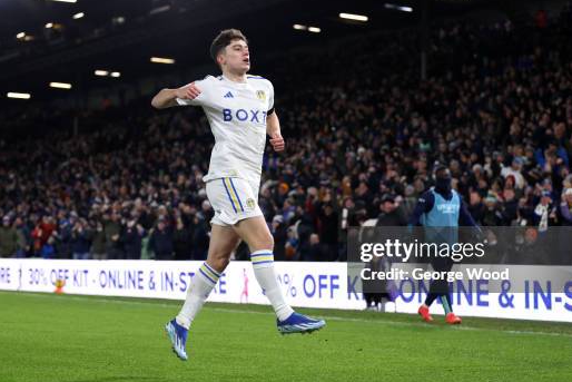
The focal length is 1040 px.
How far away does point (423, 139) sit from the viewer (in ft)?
81.4

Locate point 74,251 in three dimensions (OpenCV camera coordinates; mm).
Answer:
(-6025, 1708, 29606)

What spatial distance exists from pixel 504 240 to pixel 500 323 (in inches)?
77.2

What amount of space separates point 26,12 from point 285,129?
11893 mm

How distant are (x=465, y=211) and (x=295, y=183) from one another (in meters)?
11.4

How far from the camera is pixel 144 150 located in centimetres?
3962

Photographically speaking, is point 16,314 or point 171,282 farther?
point 171,282

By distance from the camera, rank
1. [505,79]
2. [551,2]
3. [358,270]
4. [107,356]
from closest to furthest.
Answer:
[107,356] → [358,270] → [505,79] → [551,2]

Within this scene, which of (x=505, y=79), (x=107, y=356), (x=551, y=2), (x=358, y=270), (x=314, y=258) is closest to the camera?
(x=107, y=356)

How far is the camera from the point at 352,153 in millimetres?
25916

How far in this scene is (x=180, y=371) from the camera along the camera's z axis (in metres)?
8.08

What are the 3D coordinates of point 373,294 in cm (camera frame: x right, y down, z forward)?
(144, 171, 1722)

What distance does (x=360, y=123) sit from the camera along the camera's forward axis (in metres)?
29.0

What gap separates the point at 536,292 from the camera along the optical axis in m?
14.9

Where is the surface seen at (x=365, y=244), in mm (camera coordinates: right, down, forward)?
(1346, 903, 17616)

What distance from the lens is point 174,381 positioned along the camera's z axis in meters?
7.43

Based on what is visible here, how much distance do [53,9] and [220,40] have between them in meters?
32.0

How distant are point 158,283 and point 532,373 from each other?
14789 mm

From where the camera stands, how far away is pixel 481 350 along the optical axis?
10.00 meters

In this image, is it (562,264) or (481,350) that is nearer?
(481,350)

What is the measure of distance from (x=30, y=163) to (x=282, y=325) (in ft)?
137

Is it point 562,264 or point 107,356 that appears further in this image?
point 562,264

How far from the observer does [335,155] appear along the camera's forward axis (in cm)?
2709
